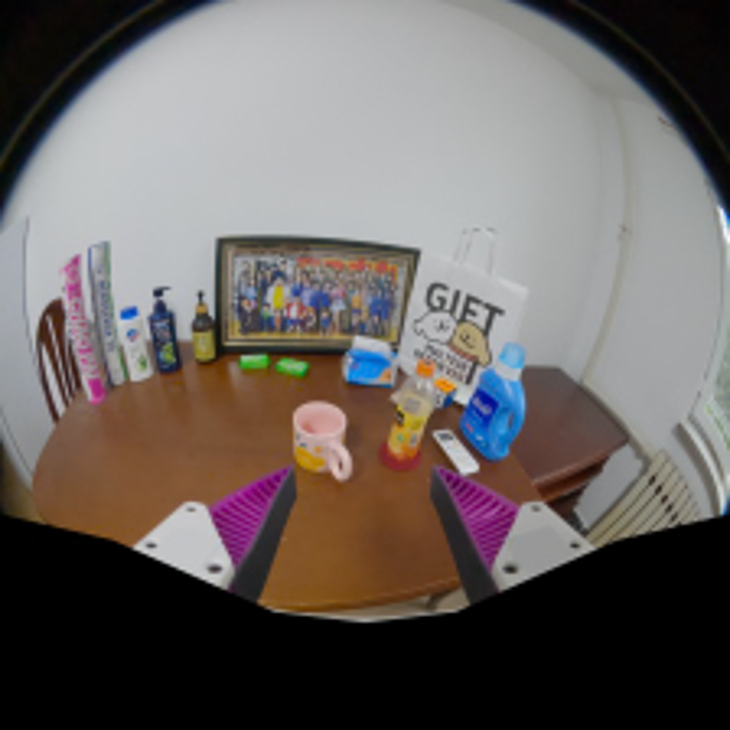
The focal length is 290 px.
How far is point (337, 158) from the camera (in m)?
0.69
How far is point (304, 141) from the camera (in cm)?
63.8
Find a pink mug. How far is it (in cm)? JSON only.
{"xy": [327, 444], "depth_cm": 46.2}
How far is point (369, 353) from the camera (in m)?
0.76
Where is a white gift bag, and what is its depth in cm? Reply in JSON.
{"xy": [461, 314], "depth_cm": 69.0}
